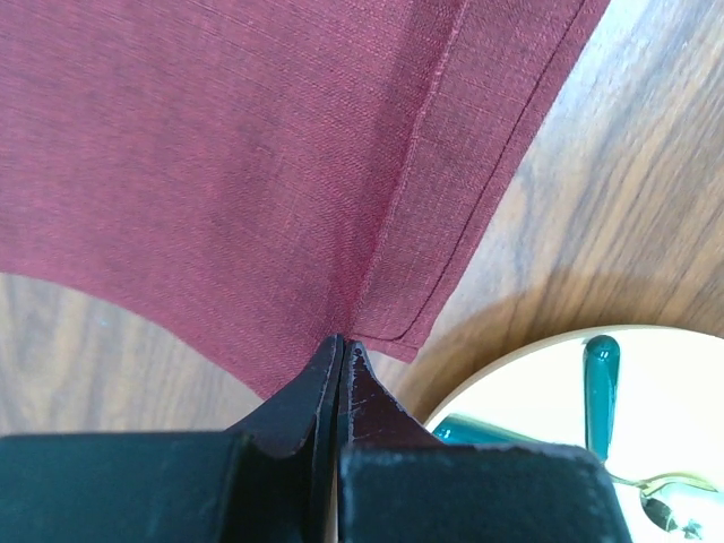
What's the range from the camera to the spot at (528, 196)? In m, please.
0.181
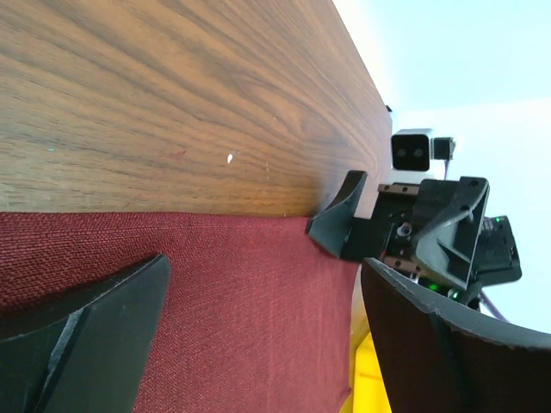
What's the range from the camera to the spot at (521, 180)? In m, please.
0.762
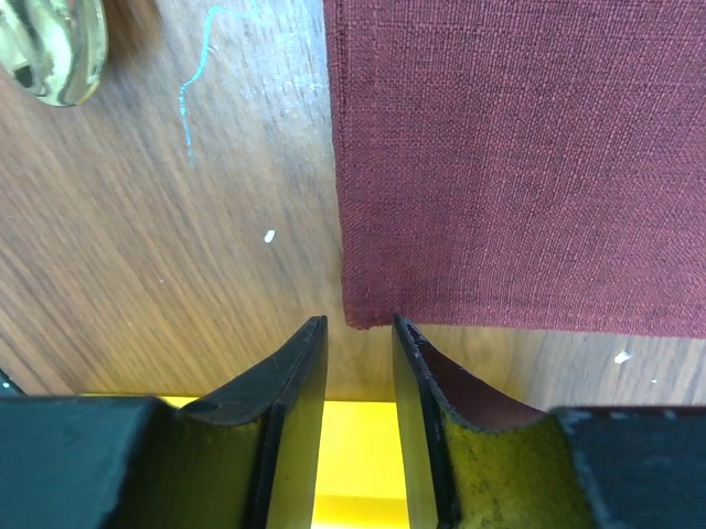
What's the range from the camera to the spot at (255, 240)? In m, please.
0.150
